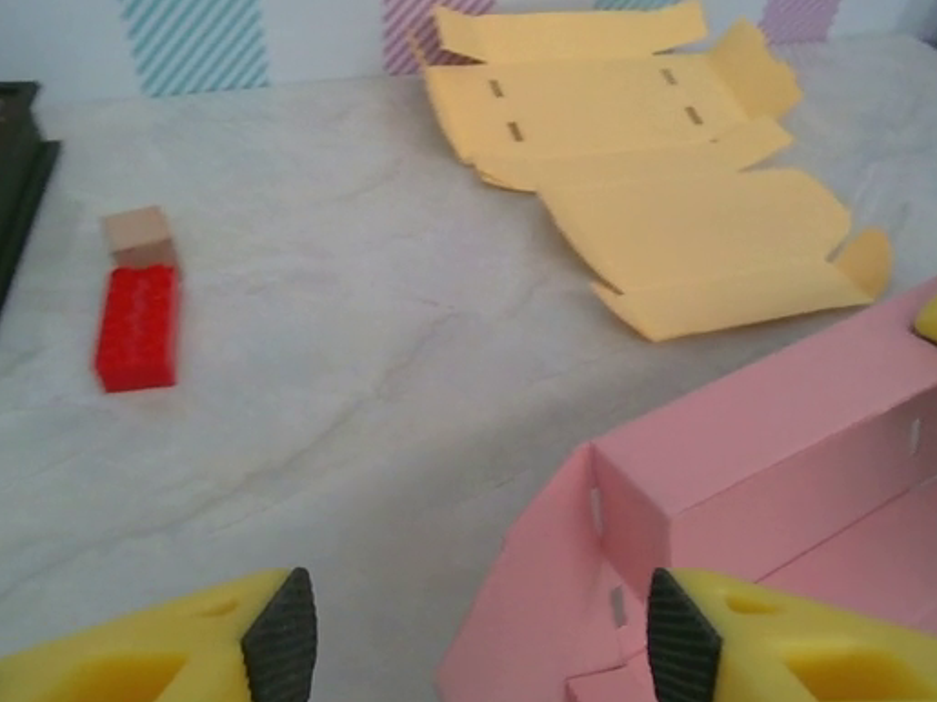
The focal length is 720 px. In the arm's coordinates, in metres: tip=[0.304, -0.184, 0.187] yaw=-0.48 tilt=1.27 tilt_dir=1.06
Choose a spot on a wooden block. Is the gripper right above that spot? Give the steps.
Wooden block: pixel (139, 235)
Spot straight below the gripper: below the picture
Gap right in the picture ≈ -0.154 m
Gap up in the picture ≈ 0.249 m
Picture right, in the arm's axes = (cos(yaw), sin(yaw)) = (cos(-0.48), sin(-0.48)) = (0.887, -0.462)
Picture up, in the arm's axes = (-sin(yaw), cos(yaw)) = (0.462, 0.887)
Move = gap right · picture right + gap up · picture up = -0.154 · (0.887, -0.462) + 0.249 · (0.462, 0.887) = (-0.022, 0.292) m
Target = tip + move = (0.304, -0.184) + (-0.022, 0.292) = (0.282, 0.108) m
Length of the move = √((-0.022)² + 0.292²) = 0.293 m
Lined up (within 0.02 m)? 0.293 ≥ 0.02, so no
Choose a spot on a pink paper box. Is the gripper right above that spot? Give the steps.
Pink paper box: pixel (825, 475)
Spot straight below the gripper: below the picture
Gap right in the picture ≈ 0.139 m
Gap up in the picture ≈ 0.110 m
Picture right, in the arm's axes = (cos(yaw), sin(yaw)) = (cos(-0.48), sin(-0.48)) = (0.887, -0.462)
Picture up, in the arm's axes = (-sin(yaw), cos(yaw)) = (0.462, 0.887)
Move = gap right · picture right + gap up · picture up = 0.139 · (0.887, -0.462) + 0.110 · (0.462, 0.887) = (0.174, 0.033) m
Target = tip + move = (0.304, -0.184) + (0.174, 0.033) = (0.478, -0.151) m
Length of the move = √(0.174² + 0.033²) = 0.177 m
Lined up (within 0.02 m)? 0.177 ≥ 0.02, so no
